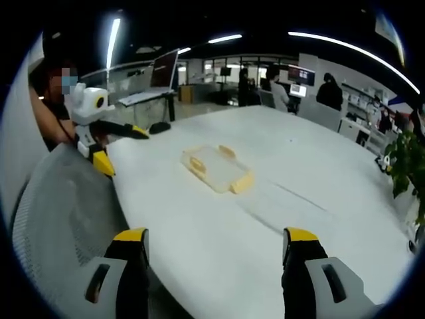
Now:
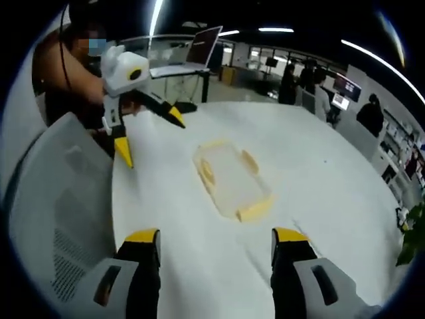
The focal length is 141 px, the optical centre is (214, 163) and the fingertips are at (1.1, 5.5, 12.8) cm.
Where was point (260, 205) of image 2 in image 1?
[245, 180]
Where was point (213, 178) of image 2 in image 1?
[203, 167]
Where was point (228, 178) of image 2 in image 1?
[214, 167]
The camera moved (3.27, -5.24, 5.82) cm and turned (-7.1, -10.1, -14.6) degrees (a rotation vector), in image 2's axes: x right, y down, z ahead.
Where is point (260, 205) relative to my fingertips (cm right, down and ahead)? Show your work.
Match in image 1: (245, 180)
Lens distortion: too large to triangulate
Depth by eye ≈ 22.9 cm
Right of the camera ≈ 8.0 cm
Down from the camera ≈ 7.4 cm
From the fingertips = (right, down, depth) - fingertips = (8.0, 7.4, 22.9) - (1.1, 5.5, 12.8) = (6.9, 1.9, 10.1) cm
Between the fingers? no
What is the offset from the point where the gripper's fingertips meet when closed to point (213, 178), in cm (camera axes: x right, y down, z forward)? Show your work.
Match in image 1: (203, 167)
Lens distortion: small
Corrected for the turn = (203, 167) rotated by (7.1, 10.1, 14.6) degrees = (229, 150)
Disparity in y = 150 - 178 = -28 px
Pixels from centre = 150 - 163 = -13 px
Depth = (focal length * move down - pixels from centre * move ahead) / disparity = (141 * (-5.24) - (-13) * 5.82) / (-28) = (-738.84 - (-75.66)) / (-28) = -663.18 / (-28) = 23.7 cm
Right of the camera = (x - centre x) * depth / focal length = (213 - 214) * 23.7 / 141 = -0.2 cm
Down from the camera = (y - centre y) * depth / focal length = (178 - 163) * 23.7 / 141 = 2.5 cm
From the fingertips = (right, down, depth) - fingertips = (-0.2, 2.5, 23.7) - (1.1, 5.5, 12.8) = (-1.3, -3.0, 10.9) cm
Between the fingers? no
